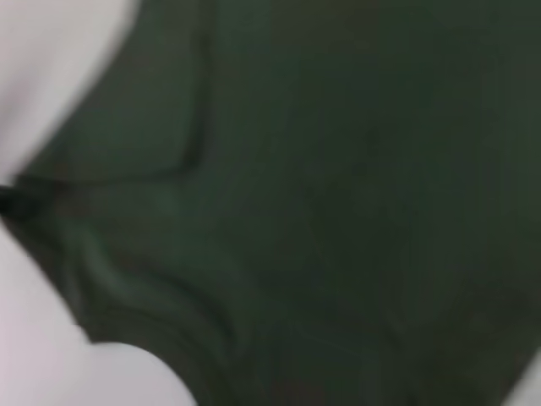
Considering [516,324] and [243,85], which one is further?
[243,85]

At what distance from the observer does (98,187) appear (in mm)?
485

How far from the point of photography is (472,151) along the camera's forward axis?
32.8cm

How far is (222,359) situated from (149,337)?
0.233ft

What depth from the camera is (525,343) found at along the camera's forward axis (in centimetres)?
28.2

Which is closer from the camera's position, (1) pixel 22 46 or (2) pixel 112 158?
(2) pixel 112 158

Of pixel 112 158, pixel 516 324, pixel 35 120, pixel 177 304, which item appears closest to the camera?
pixel 516 324

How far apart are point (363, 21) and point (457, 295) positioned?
0.739 feet

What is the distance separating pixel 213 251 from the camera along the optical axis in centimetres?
40.2

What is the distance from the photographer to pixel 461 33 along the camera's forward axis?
0.36 m

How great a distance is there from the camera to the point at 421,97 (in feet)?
1.17

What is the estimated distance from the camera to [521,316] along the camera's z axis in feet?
0.94

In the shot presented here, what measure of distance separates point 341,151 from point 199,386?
0.20 metres

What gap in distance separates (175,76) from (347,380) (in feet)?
1.04

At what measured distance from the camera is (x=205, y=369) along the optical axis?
0.37m

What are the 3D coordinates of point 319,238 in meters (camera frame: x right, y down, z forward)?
(0.031, 0.025, 0.362)

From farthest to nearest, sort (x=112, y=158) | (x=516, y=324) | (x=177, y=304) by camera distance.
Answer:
(x=112, y=158)
(x=177, y=304)
(x=516, y=324)

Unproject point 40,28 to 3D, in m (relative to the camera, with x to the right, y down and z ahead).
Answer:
(-0.293, -0.219, 0.643)

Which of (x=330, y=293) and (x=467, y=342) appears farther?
(x=330, y=293)

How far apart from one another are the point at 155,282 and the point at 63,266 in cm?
10.9

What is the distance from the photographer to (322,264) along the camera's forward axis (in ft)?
1.16

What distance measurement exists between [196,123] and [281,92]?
0.278 ft

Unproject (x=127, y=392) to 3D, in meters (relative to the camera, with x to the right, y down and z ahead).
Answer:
(-0.115, 0.146, 0.399)
